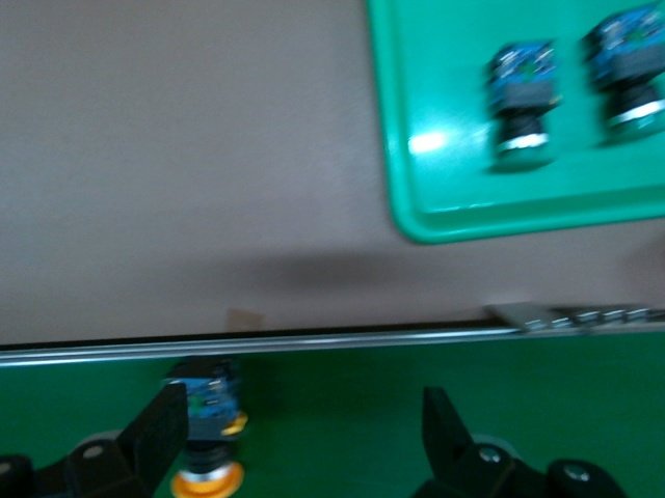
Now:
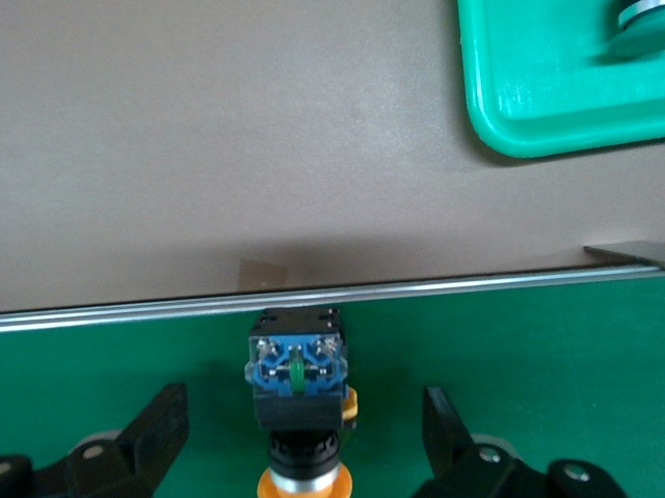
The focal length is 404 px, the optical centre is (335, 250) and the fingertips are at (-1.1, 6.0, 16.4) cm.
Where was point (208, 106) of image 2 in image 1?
[205, 195]
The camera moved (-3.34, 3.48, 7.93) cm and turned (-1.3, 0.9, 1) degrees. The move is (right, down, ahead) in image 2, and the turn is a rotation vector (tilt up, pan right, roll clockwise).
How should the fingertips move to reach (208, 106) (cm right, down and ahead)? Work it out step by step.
Match in image 1: (205, 195)
Lens distortion: small
Corrected for the turn = (205, 195) rotated by (1.3, -0.9, -1) degrees = (196, 188)
Parallax in y = 188 - 106 = 82 px
Pixels from centre = 188 - 250 = -62 px
Depth = (focal length * move down - pixels from centre * move ahead) / parallax = (404 * 3.48 - (-62) * 7.93) / 82 = (1405.92 - (-491.66)) / 82 = 1897.58 / 82 = 23.1 cm
Right of the camera = (x - centre x) * depth / focal length = (208 - 335) * 23.1 / 404 = -7.3 cm
Down from the camera = (y - centre y) * depth / focal length = (106 - 250) * 23.1 / 404 = -8.2 cm
Offset = (right, down, depth) - fingertips = (-7.3, -8.2, 23.1) - (-1.1, 6.0, 16.4) = (-6.2, -14.2, 6.7) cm
If I closed now, would that point be between the fingertips? no
